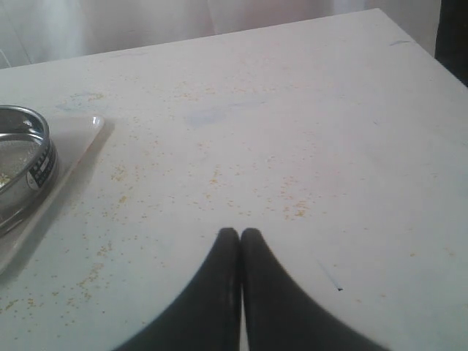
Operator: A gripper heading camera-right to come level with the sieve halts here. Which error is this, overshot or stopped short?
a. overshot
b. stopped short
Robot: a. overshot
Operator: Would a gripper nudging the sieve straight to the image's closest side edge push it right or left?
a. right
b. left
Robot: b. left
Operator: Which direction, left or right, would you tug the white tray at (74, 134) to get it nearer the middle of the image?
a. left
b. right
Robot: b. right
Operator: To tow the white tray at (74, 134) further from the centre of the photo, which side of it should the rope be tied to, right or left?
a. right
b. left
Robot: b. left
